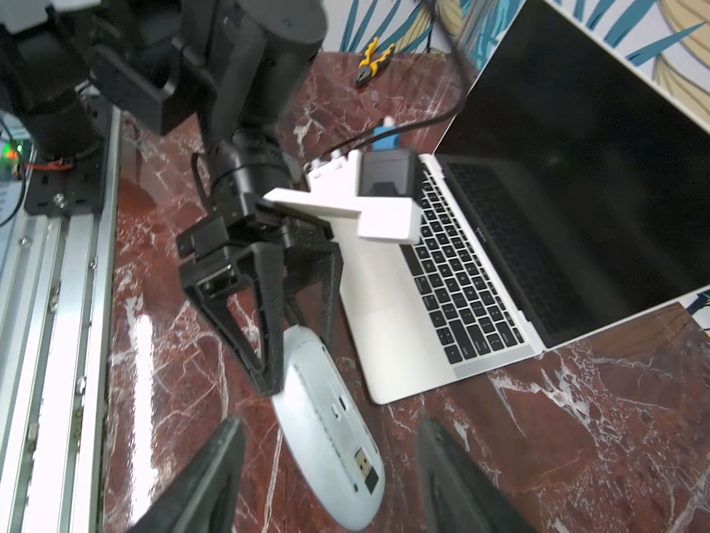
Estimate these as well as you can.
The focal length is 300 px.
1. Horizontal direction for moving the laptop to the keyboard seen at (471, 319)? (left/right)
left
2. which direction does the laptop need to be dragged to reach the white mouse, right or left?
left
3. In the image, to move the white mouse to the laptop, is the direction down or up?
up
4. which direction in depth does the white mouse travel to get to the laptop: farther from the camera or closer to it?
farther
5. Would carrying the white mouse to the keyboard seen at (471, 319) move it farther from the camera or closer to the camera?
farther
